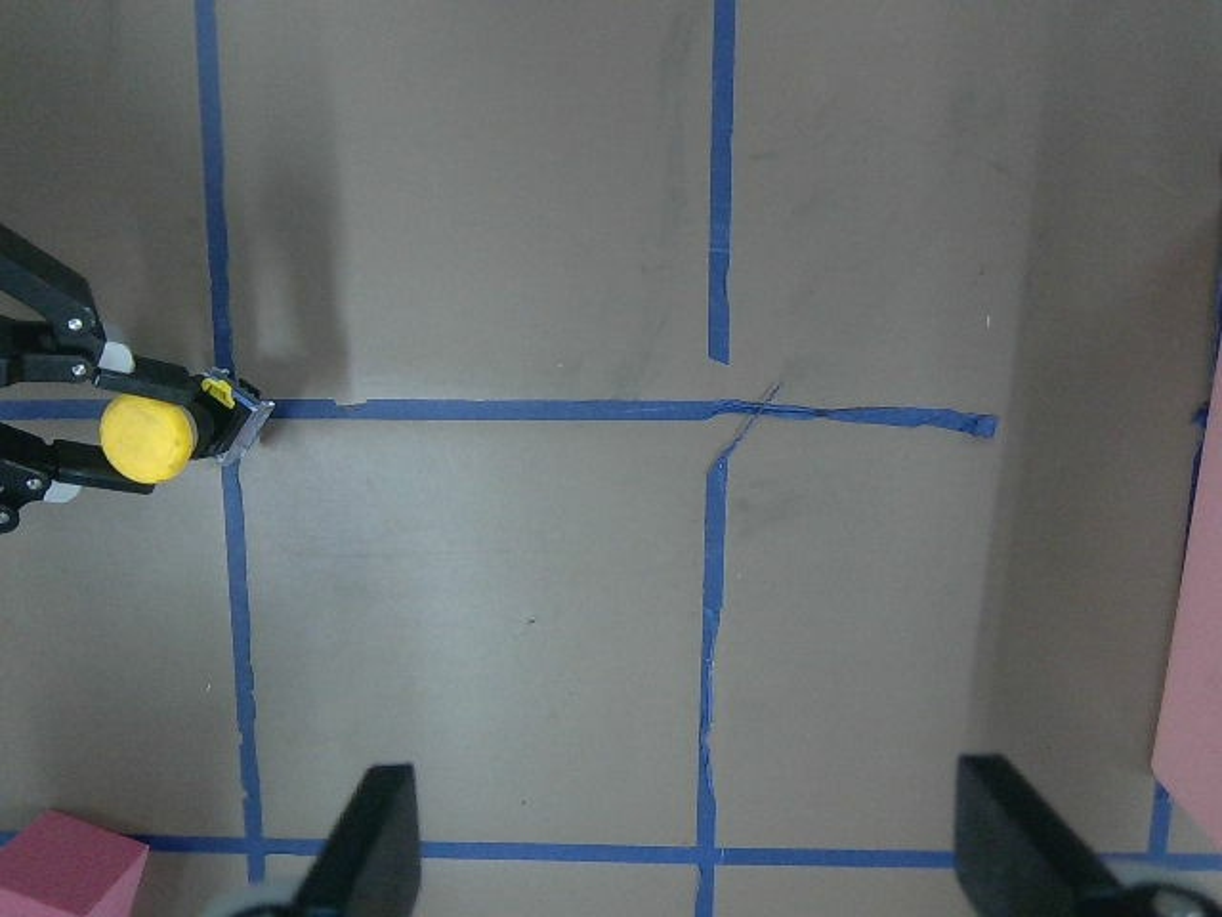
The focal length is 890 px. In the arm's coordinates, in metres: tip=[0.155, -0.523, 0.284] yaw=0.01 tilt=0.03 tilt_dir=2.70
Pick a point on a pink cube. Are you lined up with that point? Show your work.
Pink cube: pixel (65, 868)
Going straight down, the gripper lands at: (658, 525)
Gap right in the image ≈ -0.299 m
Gap up in the image ≈ -0.163 m
Image right, in the arm's axes = (cos(yaw), sin(yaw)) = (cos(0.01), sin(0.01)) = (1.000, 0.010)
Image up, in the arm's axes = (-sin(yaw), cos(yaw)) = (-0.010, 1.000)
Move = gap right × image right + gap up × image up = -0.299 × (1.000, 0.010) + (-0.163) × (-0.010, 1.000) = (-0.297, -0.166) m
Goal = tip + move = (0.155, -0.523) + (-0.297, -0.166) = (-0.142, -0.689) m
Length of the move = √((-0.297)² + (-0.166)²) = 0.340 m
Lined up (within 0.02 m)? 0.340 ≥ 0.02, so no
